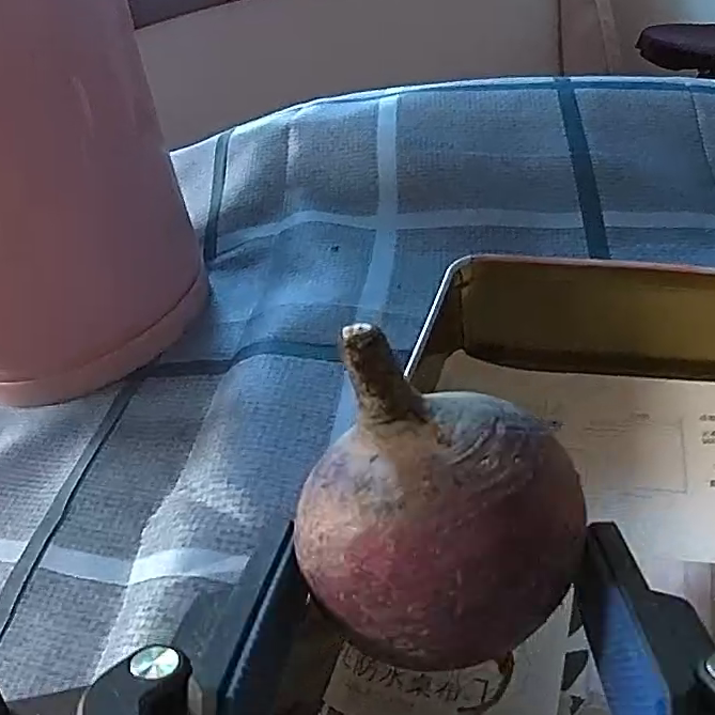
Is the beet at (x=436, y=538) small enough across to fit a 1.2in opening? No.
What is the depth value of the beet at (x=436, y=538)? Roughly 9.0cm from the viewpoint.
